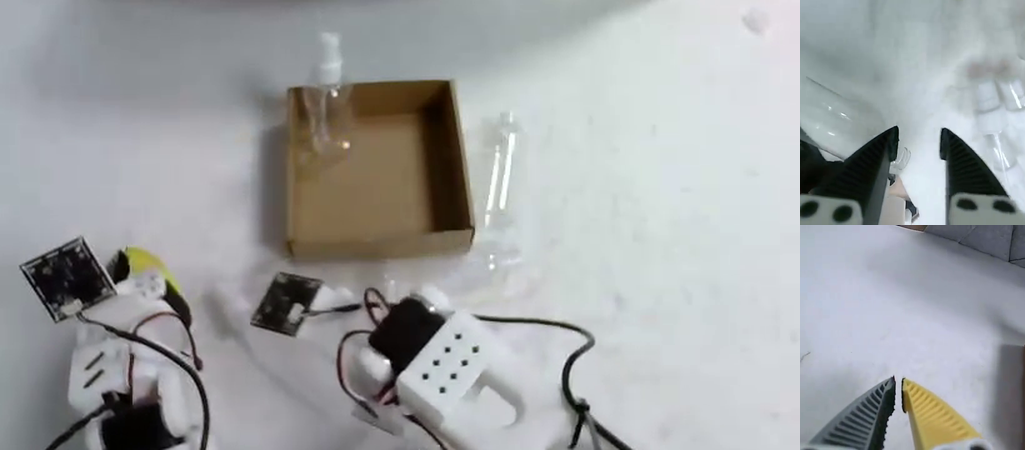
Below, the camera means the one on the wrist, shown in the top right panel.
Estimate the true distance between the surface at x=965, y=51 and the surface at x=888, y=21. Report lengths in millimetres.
Close to 57 millimetres.
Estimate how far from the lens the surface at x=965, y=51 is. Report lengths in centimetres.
About 14.8 centimetres.
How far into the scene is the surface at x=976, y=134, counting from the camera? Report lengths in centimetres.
18.2 centimetres.
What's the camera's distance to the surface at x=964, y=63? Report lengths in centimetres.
About 15.3 centimetres from the camera.
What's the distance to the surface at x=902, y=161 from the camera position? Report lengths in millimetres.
About 201 millimetres from the camera.
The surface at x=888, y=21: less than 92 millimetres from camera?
no
